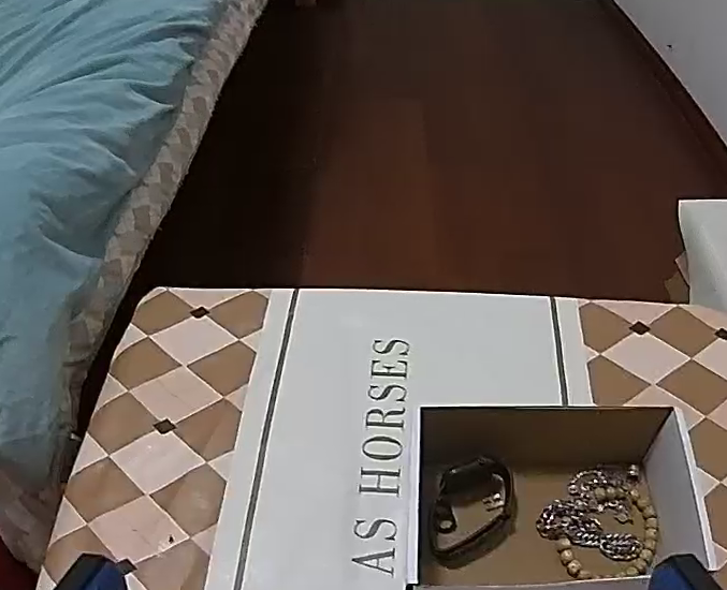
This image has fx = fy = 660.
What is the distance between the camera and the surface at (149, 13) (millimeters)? 835 millimeters
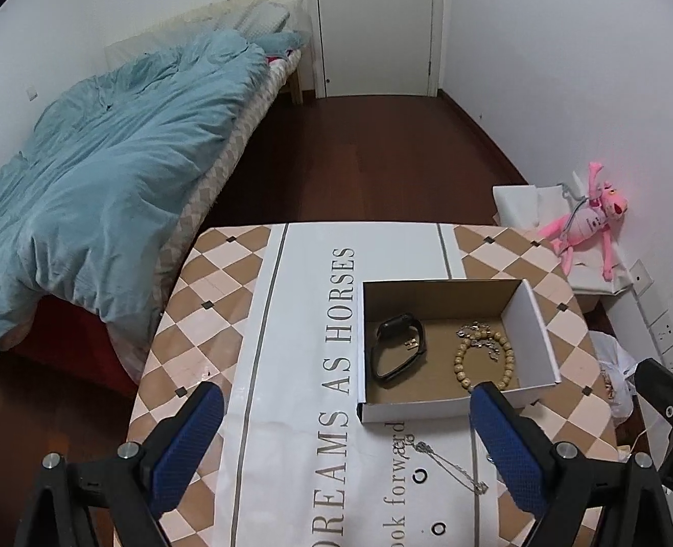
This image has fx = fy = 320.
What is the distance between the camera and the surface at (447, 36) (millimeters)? 1663 millimeters
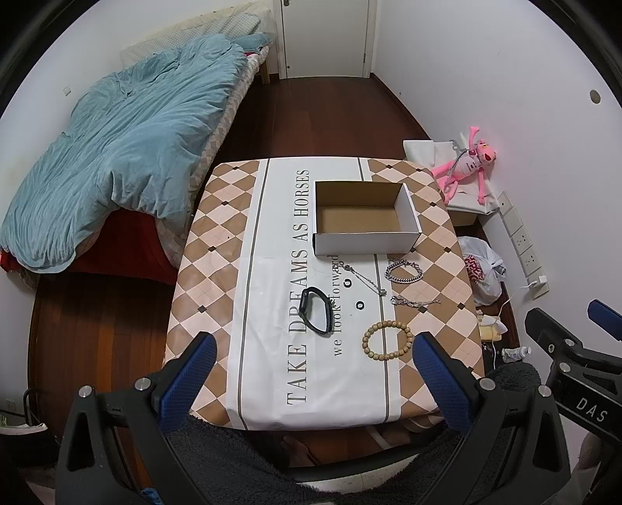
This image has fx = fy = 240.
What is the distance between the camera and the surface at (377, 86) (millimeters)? 1822 millimeters
